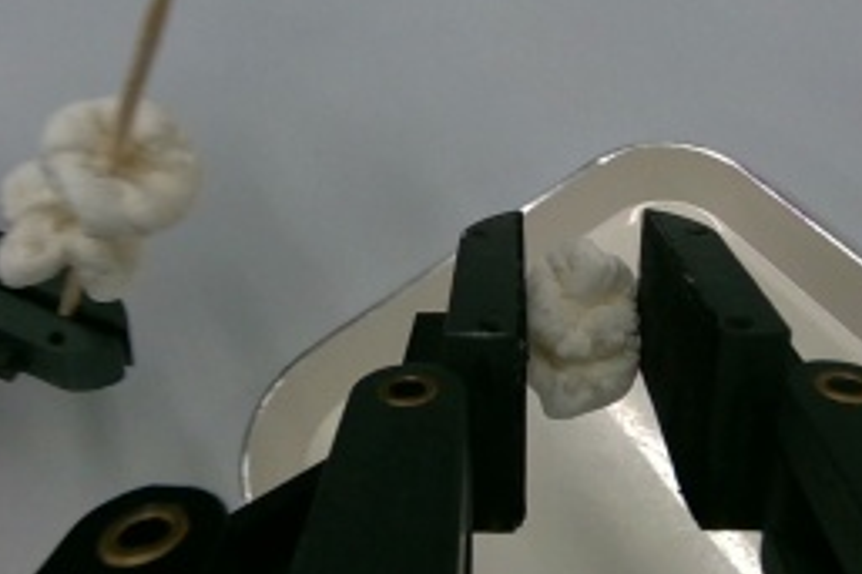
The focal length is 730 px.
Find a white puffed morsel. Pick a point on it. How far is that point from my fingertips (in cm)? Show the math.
Where the fingertips would meet: pixel (579, 266), depth ≈ 11.2 cm
White puffed morsel: pixel (585, 340), depth ≈ 9.0 cm
Ahead = object depth - fingertip depth = 9.0 - 11.2 = -2.2 cm
Right of the fingertips ≈ -0.1 cm
Down from the fingertips ≈ 0.8 cm
Straight-line distance = √(ahead² + right² + down²) = √((-2.2)² + (-0.1)² + 0.8²) = 2.3 cm
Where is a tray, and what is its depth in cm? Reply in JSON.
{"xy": [608, 562], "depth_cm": 15.9}
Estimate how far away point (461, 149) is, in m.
0.25
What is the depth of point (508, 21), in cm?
28.7
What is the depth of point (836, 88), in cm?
23.2
